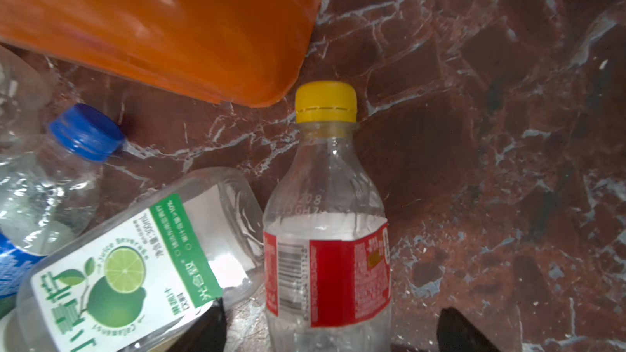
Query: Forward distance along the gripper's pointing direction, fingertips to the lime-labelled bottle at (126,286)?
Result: 0.032 metres
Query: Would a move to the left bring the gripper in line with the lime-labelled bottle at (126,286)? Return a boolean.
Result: true
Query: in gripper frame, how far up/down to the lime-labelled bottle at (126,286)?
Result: 0.021 metres down
